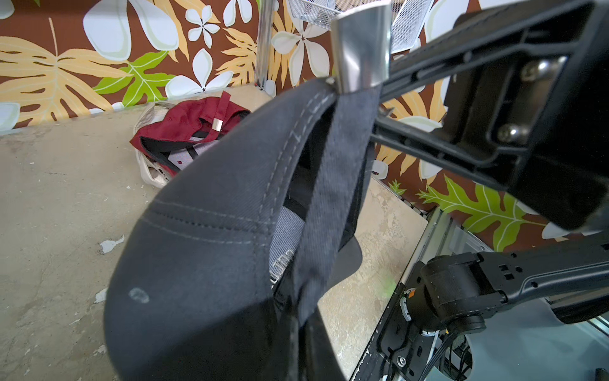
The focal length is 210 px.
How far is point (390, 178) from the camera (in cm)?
65.2
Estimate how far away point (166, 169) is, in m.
0.314
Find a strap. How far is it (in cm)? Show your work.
Location: (356, 109)
Opposite edges: (298, 315), (361, 90)
Span in pixels = √((361 − 298)² + (315 − 90)²) = 234 px
Physical span ≈ 7.8 cm
Distance from the camera = focal length × physical span / span in pixels = 210 × 7.8 / 234 = 7.0 cm
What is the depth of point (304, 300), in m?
0.077
